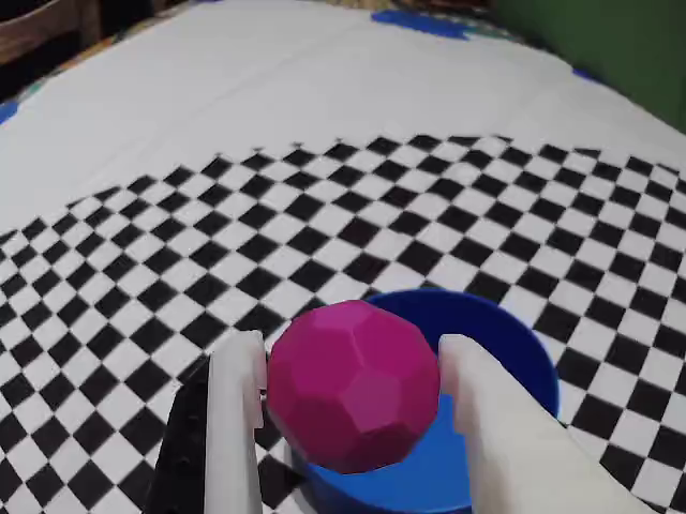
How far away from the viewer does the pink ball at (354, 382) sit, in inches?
4.4 in

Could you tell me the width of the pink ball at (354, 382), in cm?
3.7 cm

